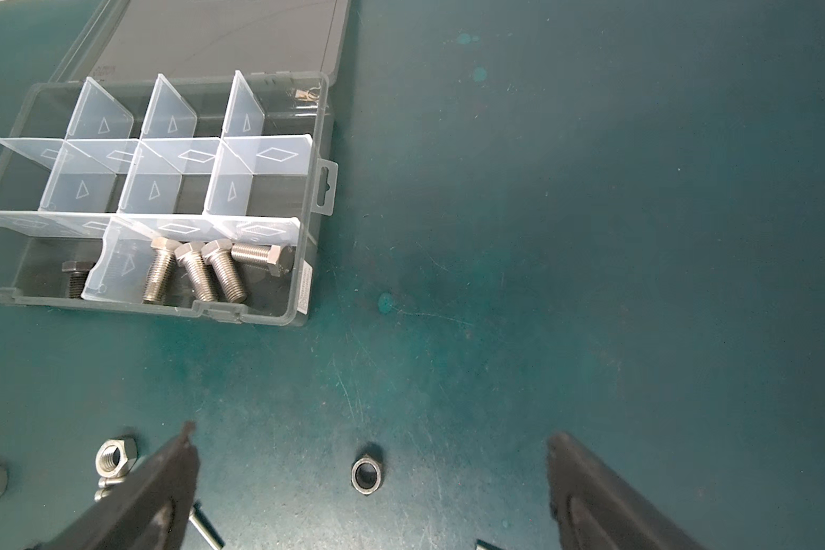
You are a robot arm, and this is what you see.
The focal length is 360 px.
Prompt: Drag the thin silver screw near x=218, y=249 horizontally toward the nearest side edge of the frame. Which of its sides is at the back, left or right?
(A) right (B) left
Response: A

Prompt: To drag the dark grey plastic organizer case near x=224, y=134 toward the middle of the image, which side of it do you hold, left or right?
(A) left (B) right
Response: B

